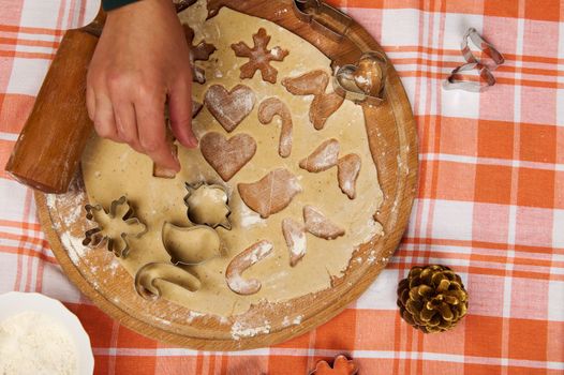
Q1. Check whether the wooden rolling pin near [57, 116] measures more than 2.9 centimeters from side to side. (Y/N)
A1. Y

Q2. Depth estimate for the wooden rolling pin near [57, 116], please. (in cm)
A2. 79.2 centimeters

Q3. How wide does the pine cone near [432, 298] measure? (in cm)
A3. 6.3 centimeters

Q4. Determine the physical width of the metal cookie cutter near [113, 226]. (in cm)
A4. 6.0 centimeters

